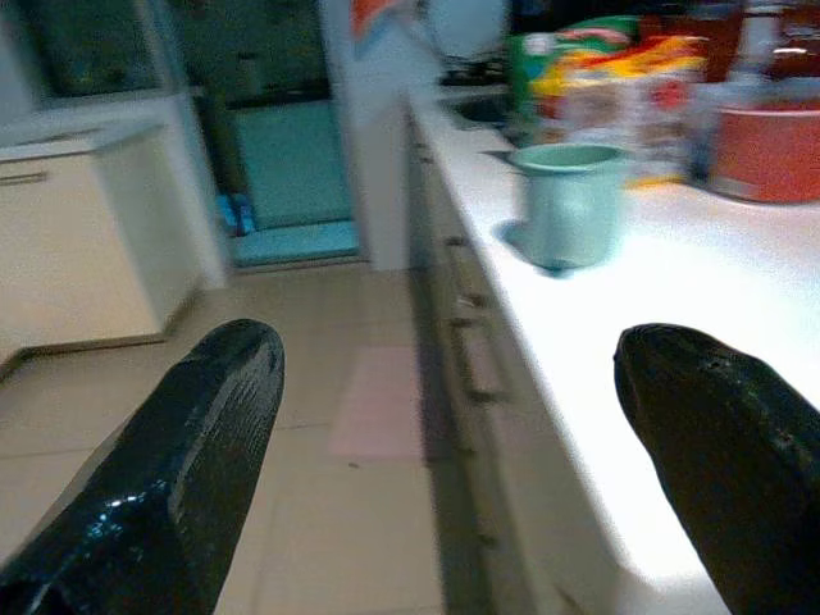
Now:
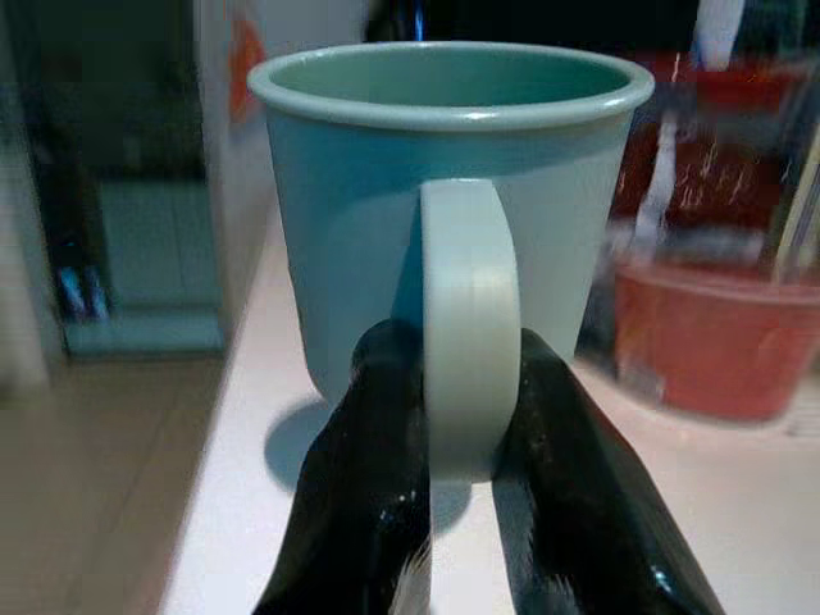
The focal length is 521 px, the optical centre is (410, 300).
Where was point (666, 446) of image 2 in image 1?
[747, 216]
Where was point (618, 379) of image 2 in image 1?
[719, 191]
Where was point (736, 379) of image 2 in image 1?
[798, 175]
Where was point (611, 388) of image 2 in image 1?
[714, 195]
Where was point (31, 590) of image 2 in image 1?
hidden
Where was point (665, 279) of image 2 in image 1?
[752, 116]
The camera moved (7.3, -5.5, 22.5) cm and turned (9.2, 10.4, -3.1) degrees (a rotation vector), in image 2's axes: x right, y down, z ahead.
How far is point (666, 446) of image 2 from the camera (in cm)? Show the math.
In image 1: (747, 216)
Lens distortion: small
With the camera's turn undone = (747, 216) rotated by (-9.2, -10.4, 3.1) degrees = (625, 318)
Parallax in y = 318 - 446 = -128 px
Pixels from centre = 318 - 300 = 18 px
Depth = (focal length × move down - pixels from centre × move ahead) / parallax = (521 × (-5.5) - 18 × 22.5) / (-128) = (-2865.5 - 405) / (-128) = -3270.5 / (-128) = 25.6 cm
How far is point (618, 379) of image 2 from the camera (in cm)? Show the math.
In image 1: (719, 191)
Lens distortion: small
With the camera's turn undone = (719, 191) rotated by (-9.2, -10.4, 3.1) degrees = (601, 294)
Parallax in y = 294 - 379 = -85 px
Pixels from centre = 294 - 300 = -6 px
Depth = (focal length × move down - pixels from centre × move ahead) / parallax = (521 × (-5.5) - (-6) × 22.5) / (-85) = (-2865.5 - (-135)) / (-85) = -2730.5 / (-85) = 32.1 cm
